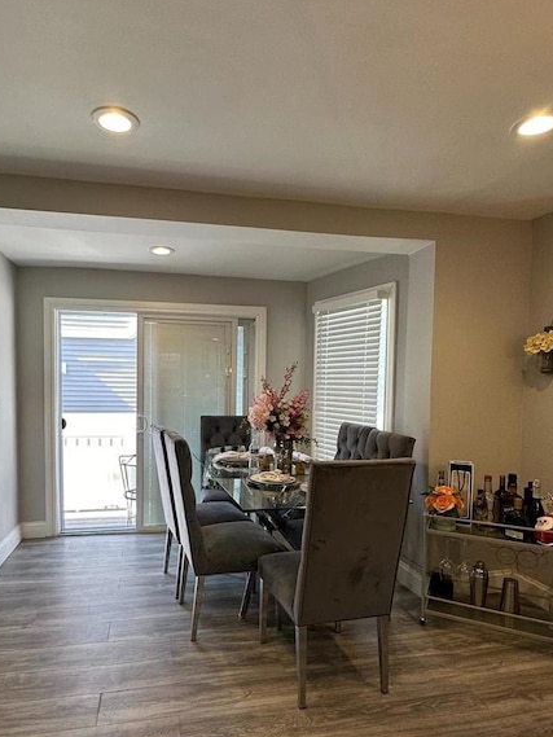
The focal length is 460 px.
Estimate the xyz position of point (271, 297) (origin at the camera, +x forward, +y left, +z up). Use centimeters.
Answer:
(475, 8, 69)

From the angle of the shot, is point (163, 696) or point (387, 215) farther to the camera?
point (387, 215)

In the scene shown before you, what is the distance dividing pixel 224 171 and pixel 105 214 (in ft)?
2.24

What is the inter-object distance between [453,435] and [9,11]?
297 centimetres

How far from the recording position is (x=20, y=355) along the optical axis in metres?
3.93

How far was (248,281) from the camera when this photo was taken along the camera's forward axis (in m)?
4.67

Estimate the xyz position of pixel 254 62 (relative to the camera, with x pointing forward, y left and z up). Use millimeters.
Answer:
(1599, 83, 977)

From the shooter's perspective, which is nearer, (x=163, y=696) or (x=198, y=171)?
(x=163, y=696)

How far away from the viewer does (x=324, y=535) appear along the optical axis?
1.95 m

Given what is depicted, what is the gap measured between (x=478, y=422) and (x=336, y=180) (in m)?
1.78

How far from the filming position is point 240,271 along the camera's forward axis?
14.3 ft

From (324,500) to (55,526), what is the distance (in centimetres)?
319

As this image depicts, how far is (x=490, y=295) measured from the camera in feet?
10.5

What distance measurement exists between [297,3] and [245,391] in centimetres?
355

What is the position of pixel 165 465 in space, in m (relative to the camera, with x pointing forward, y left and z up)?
(2.73, 0.69, -0.60)

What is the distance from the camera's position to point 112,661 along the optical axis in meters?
2.15

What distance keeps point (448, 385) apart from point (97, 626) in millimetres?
2605

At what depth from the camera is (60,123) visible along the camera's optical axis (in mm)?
1921

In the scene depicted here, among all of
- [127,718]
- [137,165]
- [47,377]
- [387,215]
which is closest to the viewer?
[127,718]

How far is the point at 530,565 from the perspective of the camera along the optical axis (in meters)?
3.10

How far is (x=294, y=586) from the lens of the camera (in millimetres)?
2065

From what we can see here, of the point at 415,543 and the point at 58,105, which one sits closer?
the point at 58,105

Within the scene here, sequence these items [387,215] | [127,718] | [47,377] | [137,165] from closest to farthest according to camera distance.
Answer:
[127,718], [137,165], [387,215], [47,377]
